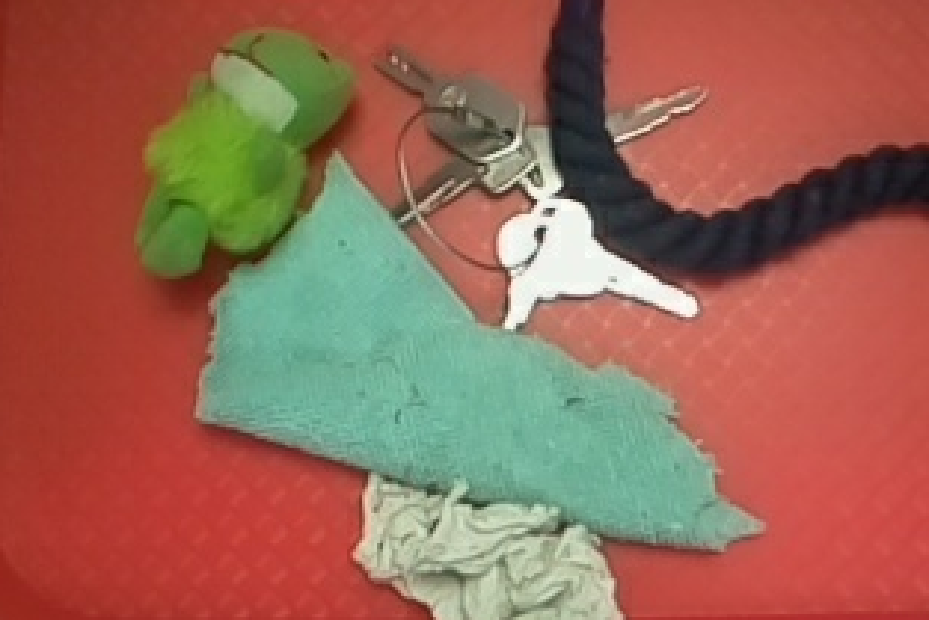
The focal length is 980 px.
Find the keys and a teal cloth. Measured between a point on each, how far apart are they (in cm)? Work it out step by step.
Keys: at (535, 215), depth: about 27.9 cm
Teal cloth: at (446, 387), depth: about 26.8 cm
Gap across the image: about 5.5 cm
Depth gap = 27.9 - 26.8 = 1.1 cm
Straight-line distance = sqrt(gap across the image^2 + depth gap^2) = sqrt(5.5^2 + 1.1^2) = 5.6 cm
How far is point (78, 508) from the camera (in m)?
0.274
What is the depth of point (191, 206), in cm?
25.1
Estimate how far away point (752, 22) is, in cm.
29.0
